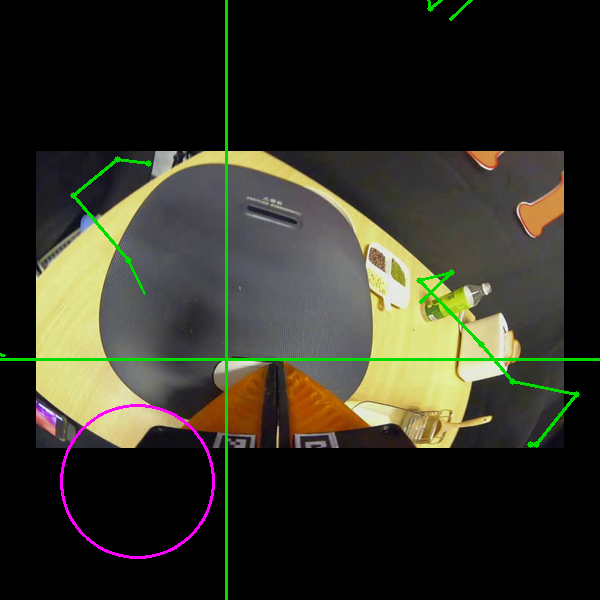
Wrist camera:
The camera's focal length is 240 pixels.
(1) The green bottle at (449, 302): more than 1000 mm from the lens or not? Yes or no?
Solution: No.
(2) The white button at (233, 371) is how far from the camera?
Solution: About 115 mm.
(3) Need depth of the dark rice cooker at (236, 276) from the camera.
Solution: About 134 mm.
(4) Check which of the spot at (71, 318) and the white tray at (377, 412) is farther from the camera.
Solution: The white tray at (377, 412).
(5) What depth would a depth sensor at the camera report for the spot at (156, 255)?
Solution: About 110 mm.
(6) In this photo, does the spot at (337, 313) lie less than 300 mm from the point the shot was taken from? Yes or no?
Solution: Yes.
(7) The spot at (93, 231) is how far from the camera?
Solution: About 249 mm.
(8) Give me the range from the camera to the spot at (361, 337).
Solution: About 177 mm.
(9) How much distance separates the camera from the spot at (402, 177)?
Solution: About 484 mm.
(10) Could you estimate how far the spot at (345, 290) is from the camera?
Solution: About 182 mm.
